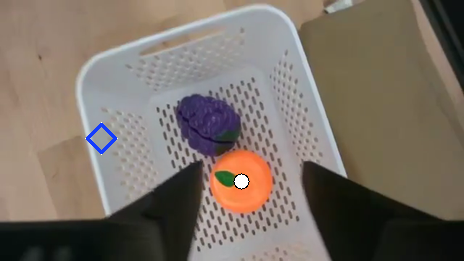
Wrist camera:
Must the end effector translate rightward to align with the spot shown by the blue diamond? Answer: no
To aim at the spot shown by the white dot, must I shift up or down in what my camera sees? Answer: Shift down.
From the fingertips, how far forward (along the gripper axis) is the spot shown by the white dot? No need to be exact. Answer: Around 6 cm forward.
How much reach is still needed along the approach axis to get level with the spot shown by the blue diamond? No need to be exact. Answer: About 5 cm.
